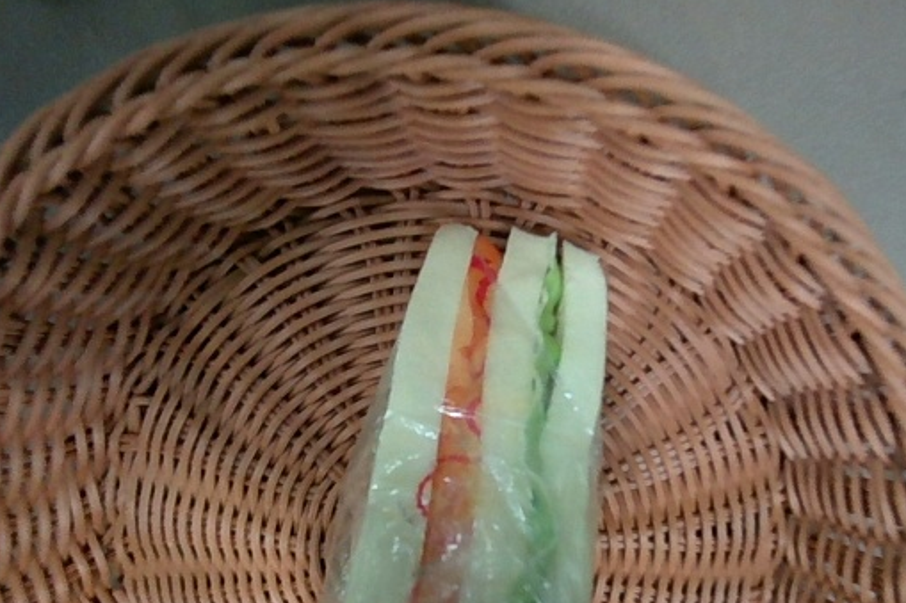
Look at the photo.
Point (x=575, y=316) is 4.2 centimetres above the table.
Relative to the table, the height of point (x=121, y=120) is 5.7 centimetres.
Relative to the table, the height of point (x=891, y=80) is 0.0 centimetres.
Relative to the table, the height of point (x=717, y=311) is 1.7 centimetres.
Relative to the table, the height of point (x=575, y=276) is 3.3 centimetres.
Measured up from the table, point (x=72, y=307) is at 3.3 centimetres.
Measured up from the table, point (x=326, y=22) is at 5.5 centimetres.
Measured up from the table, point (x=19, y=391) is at 3.5 centimetres.
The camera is 21.5 centimetres above the table.
